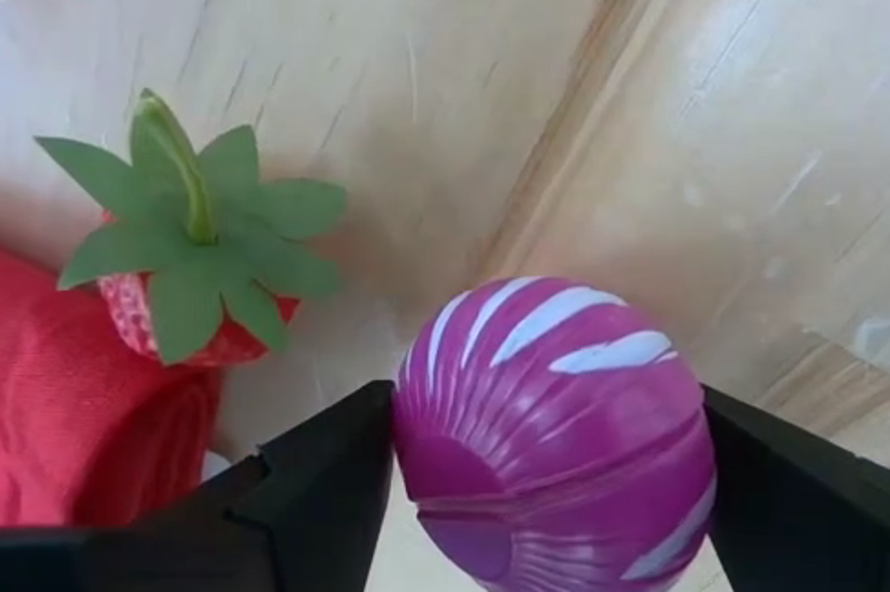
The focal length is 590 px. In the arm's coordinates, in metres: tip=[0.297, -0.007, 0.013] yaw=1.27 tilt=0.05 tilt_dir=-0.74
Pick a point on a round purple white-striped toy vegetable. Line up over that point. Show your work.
Round purple white-striped toy vegetable: pixel (554, 437)
Going straight down, the gripper lands at: (538, 406)
Gap right in the image ≈ 0.000 m
Gap up in the image ≈ 0.013 m, ignoring height (the point only appears below the landing spot because of the viewpoint)
Image right, in the arm's axes = (cos(yaw), sin(yaw)) = (cos(1.27), sin(1.27)) = (0.296, 0.955)
Image up, in the arm's axes = (-sin(yaw), cos(yaw)) = (-0.955, 0.296)
Move = gap right · image right + gap up · image up = 0.000 · (0.296, 0.955) + 0.013 · (-0.955, 0.296) = (-0.012, 0.004) m
New position = tip + move = (0.297, -0.007) + (-0.012, 0.004) = (0.285, -0.003) m
Length of the move = √((-0.012)² + 0.004²) = 0.013 m
Lined up before the move (within 0.02 m)? 0.013 < 0.02, so yes
